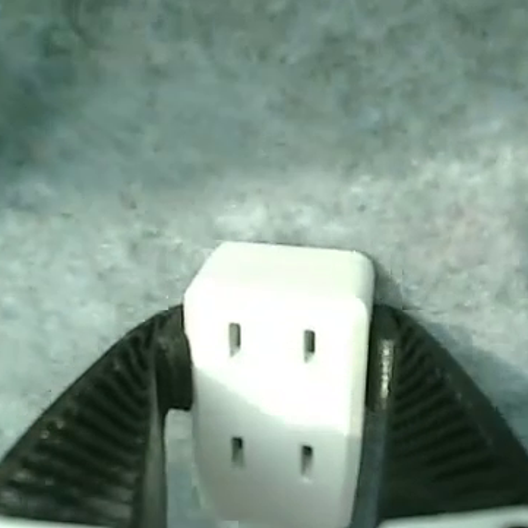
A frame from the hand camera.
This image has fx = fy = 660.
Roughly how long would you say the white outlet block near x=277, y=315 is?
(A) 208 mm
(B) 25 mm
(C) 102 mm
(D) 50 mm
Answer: D
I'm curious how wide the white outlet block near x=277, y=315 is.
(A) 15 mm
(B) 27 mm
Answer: B
